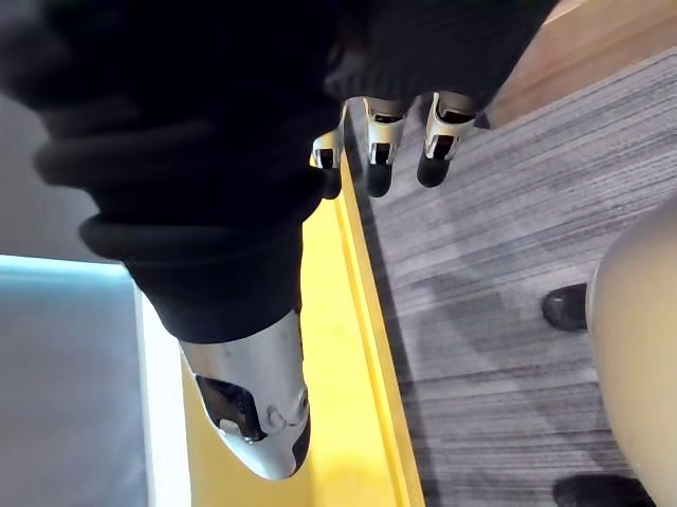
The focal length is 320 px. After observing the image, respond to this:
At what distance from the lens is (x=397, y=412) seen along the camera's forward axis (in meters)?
0.465

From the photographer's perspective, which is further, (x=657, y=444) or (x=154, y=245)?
(x=657, y=444)

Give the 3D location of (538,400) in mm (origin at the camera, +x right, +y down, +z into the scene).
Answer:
(342, 222, 527)

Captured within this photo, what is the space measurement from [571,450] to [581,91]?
562mm

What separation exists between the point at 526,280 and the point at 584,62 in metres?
0.324

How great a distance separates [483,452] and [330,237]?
0.464 metres

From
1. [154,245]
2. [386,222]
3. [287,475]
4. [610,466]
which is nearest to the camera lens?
[154,245]

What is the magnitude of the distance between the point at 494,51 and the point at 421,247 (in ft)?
2.005

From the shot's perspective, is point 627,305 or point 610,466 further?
point 610,466

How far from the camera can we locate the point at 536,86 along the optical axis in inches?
18.47

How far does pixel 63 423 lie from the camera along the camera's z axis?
77.7 cm

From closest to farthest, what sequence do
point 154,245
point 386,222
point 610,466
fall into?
point 154,245 < point 610,466 < point 386,222

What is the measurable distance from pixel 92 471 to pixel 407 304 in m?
0.890

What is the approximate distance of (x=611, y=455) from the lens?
47.1 centimetres

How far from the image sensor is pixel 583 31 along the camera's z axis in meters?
0.377

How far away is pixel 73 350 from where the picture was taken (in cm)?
83.9

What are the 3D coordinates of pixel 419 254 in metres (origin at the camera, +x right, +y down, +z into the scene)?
(0.182, -0.025, 0.656)

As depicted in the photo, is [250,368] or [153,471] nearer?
[250,368]

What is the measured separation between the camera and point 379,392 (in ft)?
1.495

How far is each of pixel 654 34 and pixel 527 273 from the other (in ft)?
1.170

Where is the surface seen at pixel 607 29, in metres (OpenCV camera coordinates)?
(0.337, -0.290, 0.380)

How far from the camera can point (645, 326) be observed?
0.132 m

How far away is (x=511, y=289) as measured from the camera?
1.834ft
